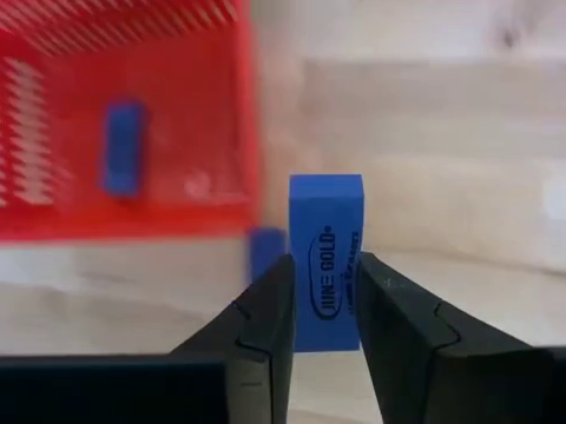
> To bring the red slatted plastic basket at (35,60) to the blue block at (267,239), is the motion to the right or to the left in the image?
right
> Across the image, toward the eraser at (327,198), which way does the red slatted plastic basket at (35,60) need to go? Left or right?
right
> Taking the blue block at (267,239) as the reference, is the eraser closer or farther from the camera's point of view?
closer
